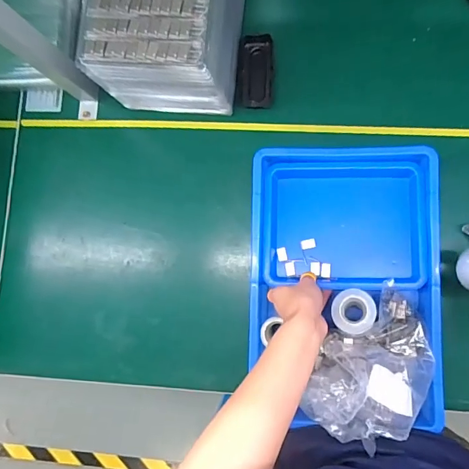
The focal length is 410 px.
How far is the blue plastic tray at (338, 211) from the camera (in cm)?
56.1
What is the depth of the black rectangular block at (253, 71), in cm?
62.9
